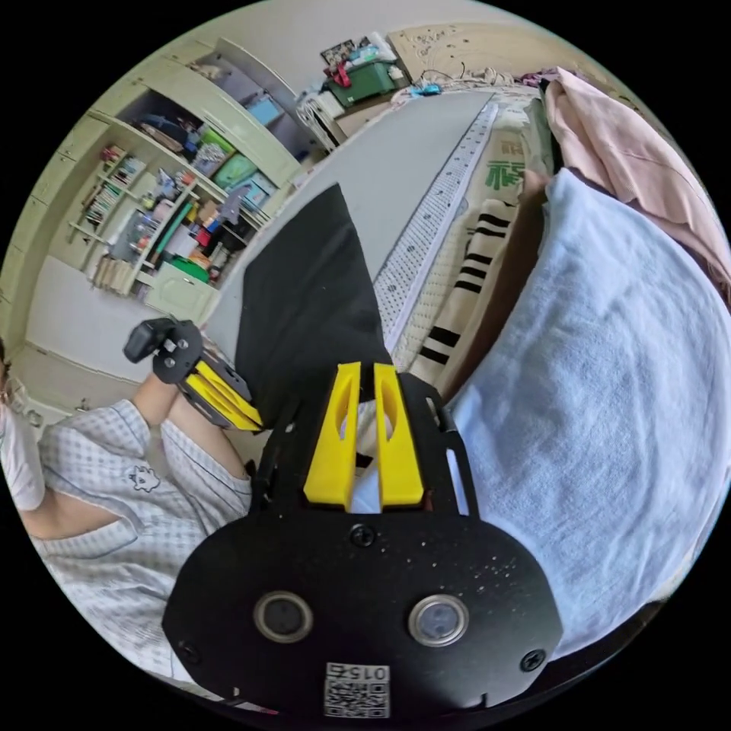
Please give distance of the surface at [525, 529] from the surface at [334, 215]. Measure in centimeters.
41.2 centimeters
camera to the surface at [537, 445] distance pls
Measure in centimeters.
8.8 centimeters
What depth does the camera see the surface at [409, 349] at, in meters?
0.224 meters
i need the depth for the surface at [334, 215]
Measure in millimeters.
283 millimeters
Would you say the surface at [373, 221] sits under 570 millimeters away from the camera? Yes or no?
Yes
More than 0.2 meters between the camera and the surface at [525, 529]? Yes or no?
No
